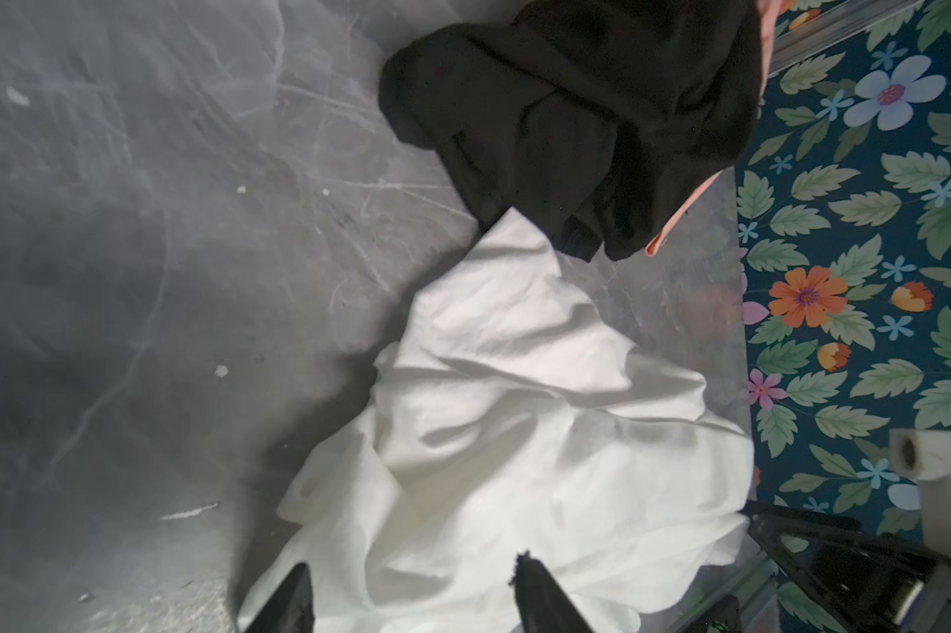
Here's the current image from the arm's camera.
Only counting the approach direction, the black garment at pixel (580,114) is forward of the fingertip plane by 209 mm.
The fingertips would come level with the white cloth at pixel (533,438) after a forward move of 81 mm.
In the gripper frame, the black garment at pixel (580,114)'s up/down displacement from the approach line is 105 mm up.
